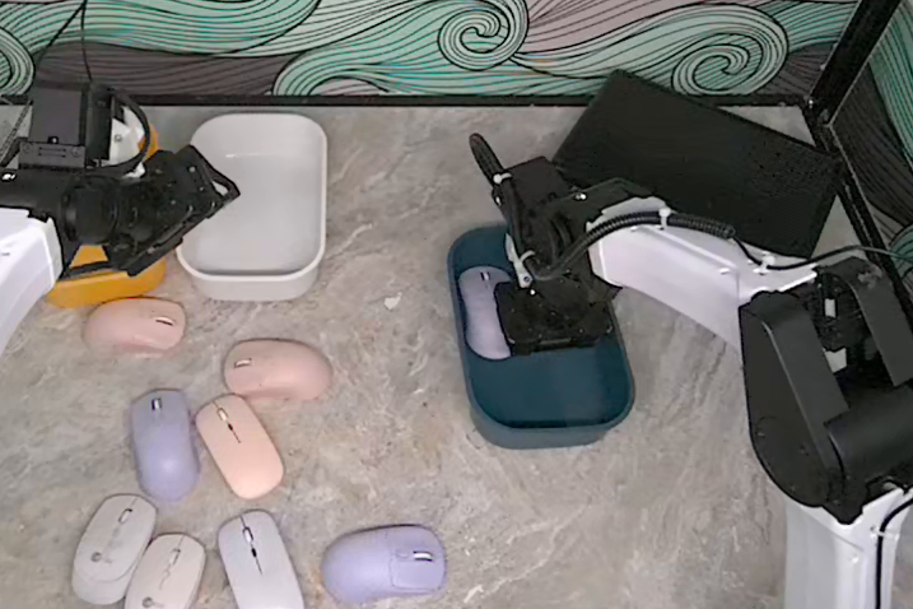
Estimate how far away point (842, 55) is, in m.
1.214
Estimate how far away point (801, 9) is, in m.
1.179
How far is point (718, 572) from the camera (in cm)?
84.8
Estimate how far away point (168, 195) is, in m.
0.780
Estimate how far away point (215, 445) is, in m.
0.911
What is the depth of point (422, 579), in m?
0.825
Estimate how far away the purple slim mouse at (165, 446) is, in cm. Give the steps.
True size ≈ 10.6 cm
Endpoints: (165, 390), (165, 501)
Size in the image = 501 − 390 = 111 px
Focal length ≈ 930 px
Depth = focal length × true size / size in the image = 930 × 10.6 / 111 = 88.8 cm
